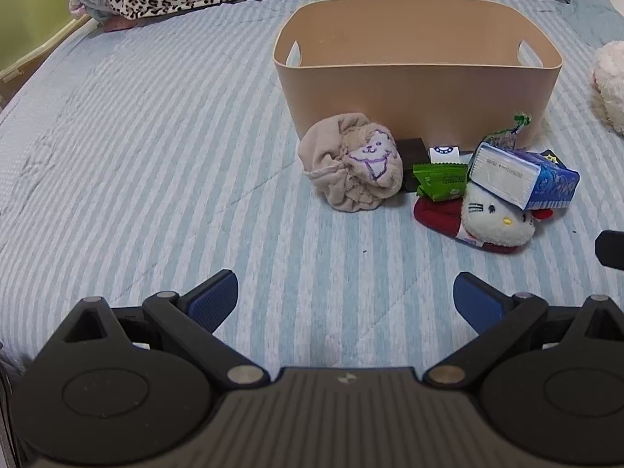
I'm curious how wide the green packet is. Report lengths in millimetres. 42 millimetres
Give your best guess for how wide the rolled beige cloth is. Report lengths in millimetres. 82 millimetres
The green packet or the blue tissue pack: which one is nearer the camera? the blue tissue pack
how far is the rolled beige cloth @ (351, 168) from the beige bin @ (416, 94) in real life
Report lengths in millimetres. 90 millimetres
Q: distance between the Hello Kitty slipper @ (489, 223) and the blue tissue pack @ (526, 179), in millimetres? 48 millimetres
So how far away from us is the rolled beige cloth in this picture, in millimetres? 296 millimetres
